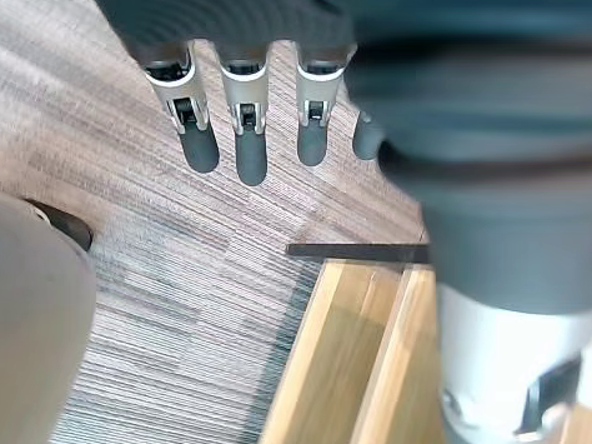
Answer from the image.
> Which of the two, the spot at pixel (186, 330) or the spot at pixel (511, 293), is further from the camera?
The spot at pixel (186, 330) is further.
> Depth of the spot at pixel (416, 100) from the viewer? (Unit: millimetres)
Close to 55mm.
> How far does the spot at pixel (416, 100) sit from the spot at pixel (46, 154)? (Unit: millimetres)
Best guess: 546mm.
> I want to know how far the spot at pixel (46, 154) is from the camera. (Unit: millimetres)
Estimated at 473mm.
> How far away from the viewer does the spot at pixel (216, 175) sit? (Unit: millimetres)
587mm, roughly.
